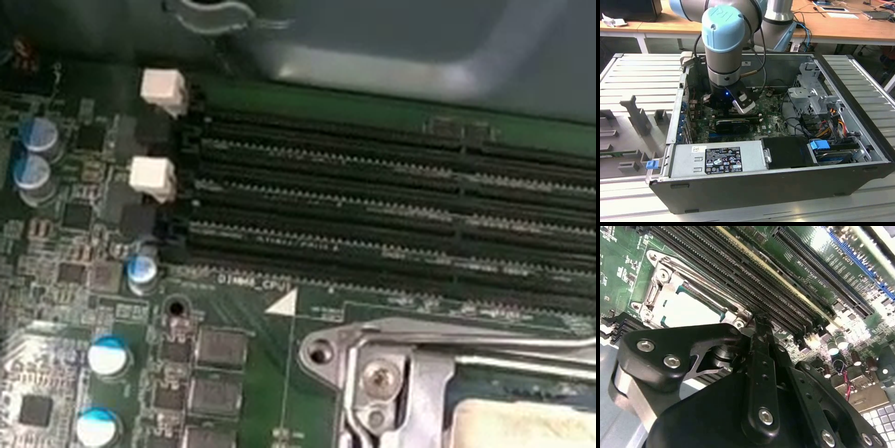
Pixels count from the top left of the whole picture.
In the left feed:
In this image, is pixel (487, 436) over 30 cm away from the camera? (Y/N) N.
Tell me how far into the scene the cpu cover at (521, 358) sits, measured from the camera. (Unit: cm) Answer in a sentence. Along the camera's viewing axis, the cpu cover at (521, 358) is 17.5 cm out.
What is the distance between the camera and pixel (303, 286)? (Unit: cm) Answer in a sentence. Judging by eye, pixel (303, 286) is 17.9 cm from the camera.
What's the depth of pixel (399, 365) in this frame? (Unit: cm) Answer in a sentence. From where the picture was taken, pixel (399, 365) is about 17.0 cm away.
